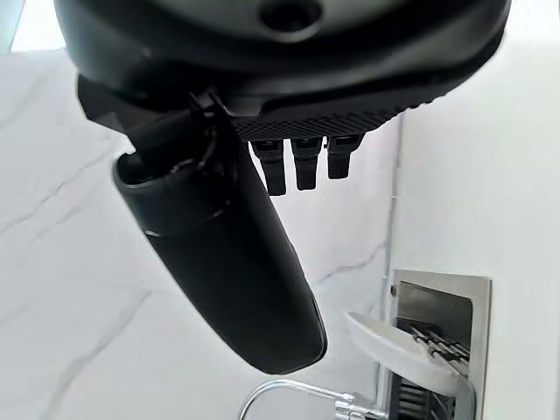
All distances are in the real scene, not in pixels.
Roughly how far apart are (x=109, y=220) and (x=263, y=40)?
2.183 ft

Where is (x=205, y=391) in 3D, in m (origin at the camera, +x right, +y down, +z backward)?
(-0.143, 0.340, -0.519)

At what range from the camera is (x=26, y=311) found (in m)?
0.567

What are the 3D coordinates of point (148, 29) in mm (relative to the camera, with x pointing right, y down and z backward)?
(-20, -29, -40)

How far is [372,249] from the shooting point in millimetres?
543

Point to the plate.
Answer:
(397, 349)

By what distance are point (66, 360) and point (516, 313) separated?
750 mm

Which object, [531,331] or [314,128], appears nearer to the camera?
[314,128]

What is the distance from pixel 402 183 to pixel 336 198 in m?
0.139

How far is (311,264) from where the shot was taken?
1.824 ft

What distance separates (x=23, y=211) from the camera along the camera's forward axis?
0.612 metres

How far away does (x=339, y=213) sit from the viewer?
0.564 m

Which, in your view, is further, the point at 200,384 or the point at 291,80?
the point at 200,384

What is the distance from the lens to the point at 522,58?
0.808 feet

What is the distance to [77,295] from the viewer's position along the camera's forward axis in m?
0.567

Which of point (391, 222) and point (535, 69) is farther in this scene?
point (391, 222)

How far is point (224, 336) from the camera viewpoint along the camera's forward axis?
0.075 metres
